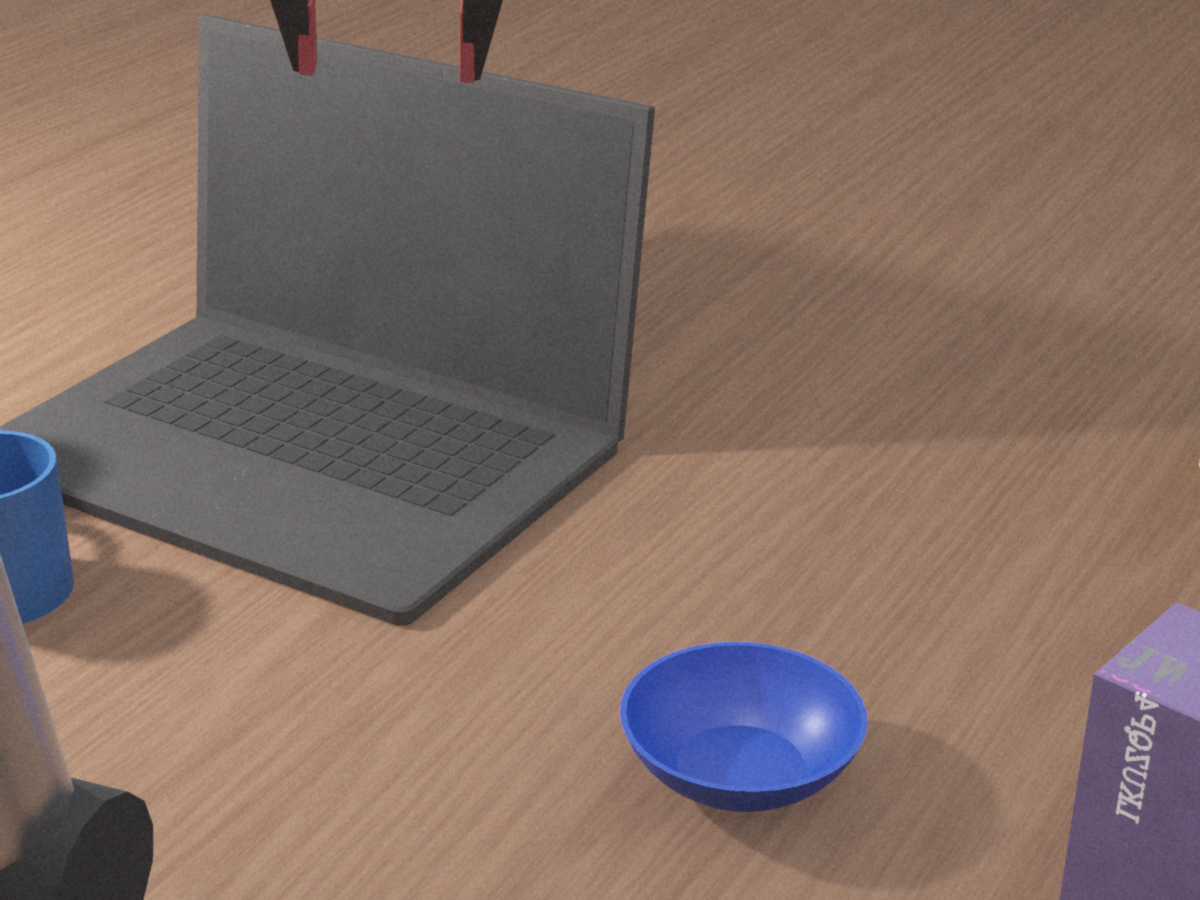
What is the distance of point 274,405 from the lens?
125.6 centimetres

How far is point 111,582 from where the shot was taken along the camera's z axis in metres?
1.10

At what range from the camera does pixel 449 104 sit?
1.21 metres

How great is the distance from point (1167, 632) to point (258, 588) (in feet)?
1.83

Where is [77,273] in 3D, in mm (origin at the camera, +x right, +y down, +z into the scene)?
(-379, -128, 1457)

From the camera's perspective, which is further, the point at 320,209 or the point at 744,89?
the point at 744,89

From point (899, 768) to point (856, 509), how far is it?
0.788ft

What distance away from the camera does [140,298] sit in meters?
1.42

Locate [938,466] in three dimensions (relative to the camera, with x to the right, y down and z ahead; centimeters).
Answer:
(20.5, 1.0, 121.6)

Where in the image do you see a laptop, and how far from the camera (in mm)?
(374, 324), 1291 mm

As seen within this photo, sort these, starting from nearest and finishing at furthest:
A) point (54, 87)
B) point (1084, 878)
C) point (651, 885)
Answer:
point (1084, 878) → point (651, 885) → point (54, 87)

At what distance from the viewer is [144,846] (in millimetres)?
730

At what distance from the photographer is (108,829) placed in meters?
0.70

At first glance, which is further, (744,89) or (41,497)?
(744,89)

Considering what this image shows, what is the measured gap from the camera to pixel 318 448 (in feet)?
3.96

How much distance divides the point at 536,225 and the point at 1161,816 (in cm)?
63.3

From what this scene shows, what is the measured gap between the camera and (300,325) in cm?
132.3

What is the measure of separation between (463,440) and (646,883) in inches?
15.54
